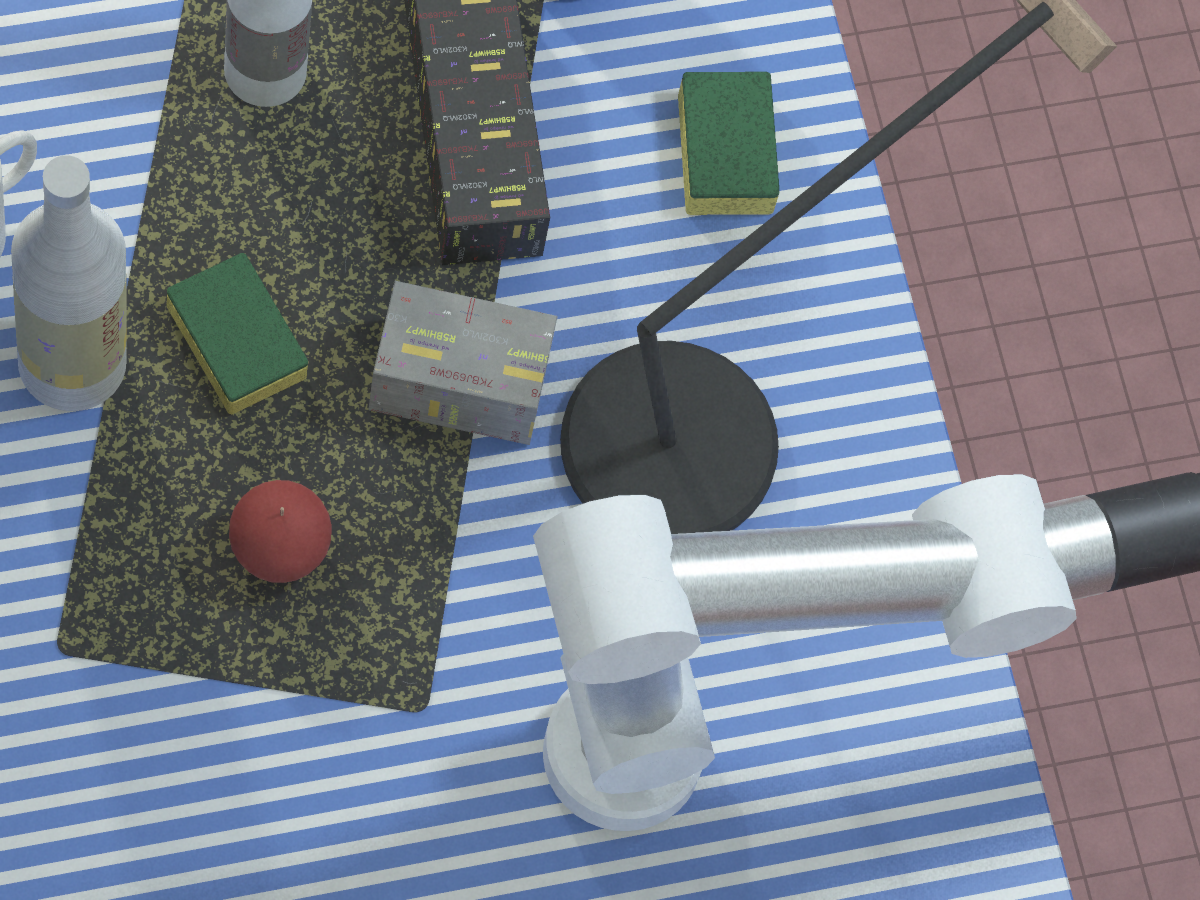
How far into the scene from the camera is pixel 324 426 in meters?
3.160

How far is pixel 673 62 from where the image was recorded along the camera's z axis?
129.82 inches

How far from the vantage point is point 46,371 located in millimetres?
3089

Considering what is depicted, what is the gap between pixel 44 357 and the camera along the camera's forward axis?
3068mm

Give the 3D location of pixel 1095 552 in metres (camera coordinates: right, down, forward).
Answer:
(0.314, 0.065, 2.839)

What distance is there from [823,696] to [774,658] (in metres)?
0.043

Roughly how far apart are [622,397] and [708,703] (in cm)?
22.9

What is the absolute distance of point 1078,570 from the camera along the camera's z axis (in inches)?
111.72

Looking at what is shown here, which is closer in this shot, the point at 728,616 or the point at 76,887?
the point at 728,616

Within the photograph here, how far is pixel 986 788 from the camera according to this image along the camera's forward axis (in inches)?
122.34

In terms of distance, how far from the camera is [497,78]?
10.506 feet

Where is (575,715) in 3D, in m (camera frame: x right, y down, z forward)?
(-0.016, 0.177, 2.989)

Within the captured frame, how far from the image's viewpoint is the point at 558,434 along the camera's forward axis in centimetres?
317.7

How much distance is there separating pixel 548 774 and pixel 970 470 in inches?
41.28

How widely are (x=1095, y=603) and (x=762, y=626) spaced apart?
1.262 m

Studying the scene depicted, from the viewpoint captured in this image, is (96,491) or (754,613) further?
(96,491)

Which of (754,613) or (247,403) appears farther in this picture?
(247,403)
